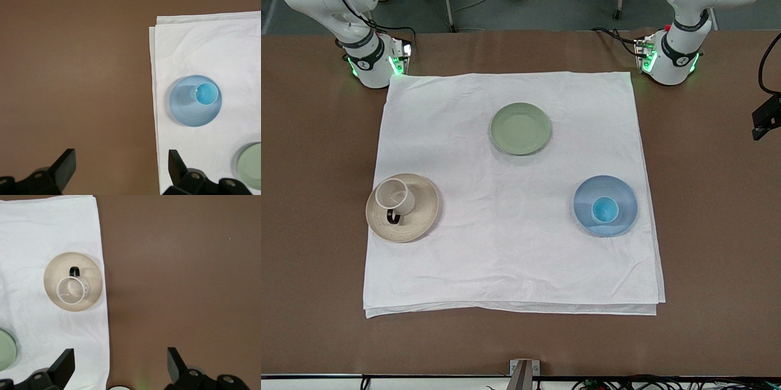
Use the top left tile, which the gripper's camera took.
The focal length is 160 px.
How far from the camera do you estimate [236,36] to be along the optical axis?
57.6cm

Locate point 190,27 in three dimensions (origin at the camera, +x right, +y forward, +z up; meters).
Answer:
(0.217, 0.579, 0.264)

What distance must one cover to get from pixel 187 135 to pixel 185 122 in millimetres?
63

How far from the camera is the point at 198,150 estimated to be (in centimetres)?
63.3

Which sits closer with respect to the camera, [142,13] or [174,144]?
[142,13]

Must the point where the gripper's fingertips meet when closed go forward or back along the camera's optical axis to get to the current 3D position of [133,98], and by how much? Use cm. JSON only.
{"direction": "forward", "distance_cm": 45.7}

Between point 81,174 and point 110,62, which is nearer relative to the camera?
point 110,62

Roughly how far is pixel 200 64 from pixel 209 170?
42.9cm

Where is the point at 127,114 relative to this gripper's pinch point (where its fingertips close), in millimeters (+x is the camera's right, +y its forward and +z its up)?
(-7, 466, 0)

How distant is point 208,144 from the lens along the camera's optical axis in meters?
0.629

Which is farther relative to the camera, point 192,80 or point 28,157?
point 28,157

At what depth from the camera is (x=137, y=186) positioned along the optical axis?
66.3cm

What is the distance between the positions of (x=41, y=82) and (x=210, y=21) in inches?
27.00

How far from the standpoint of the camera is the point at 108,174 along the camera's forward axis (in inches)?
26.04

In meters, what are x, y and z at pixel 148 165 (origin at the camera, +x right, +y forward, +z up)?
(0.068, 0.649, -0.273)

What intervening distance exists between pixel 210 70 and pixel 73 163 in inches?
23.38

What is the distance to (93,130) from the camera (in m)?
0.642

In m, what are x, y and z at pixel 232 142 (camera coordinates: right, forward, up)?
(0.403, 0.626, -0.175)

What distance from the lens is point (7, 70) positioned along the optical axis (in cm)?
62.5

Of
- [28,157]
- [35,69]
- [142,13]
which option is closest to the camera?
[142,13]

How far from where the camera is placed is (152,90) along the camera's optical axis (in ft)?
2.013

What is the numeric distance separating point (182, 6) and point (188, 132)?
0.478m

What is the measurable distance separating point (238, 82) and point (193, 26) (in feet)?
0.899

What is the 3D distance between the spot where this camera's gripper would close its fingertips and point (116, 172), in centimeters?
55.4

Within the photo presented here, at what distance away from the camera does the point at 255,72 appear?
59.0 centimetres

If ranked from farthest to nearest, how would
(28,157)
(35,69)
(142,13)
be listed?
(28,157)
(35,69)
(142,13)

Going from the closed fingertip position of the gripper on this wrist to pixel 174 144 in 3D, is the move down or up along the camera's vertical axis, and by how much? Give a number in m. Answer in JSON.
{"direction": "down", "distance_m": 0.118}
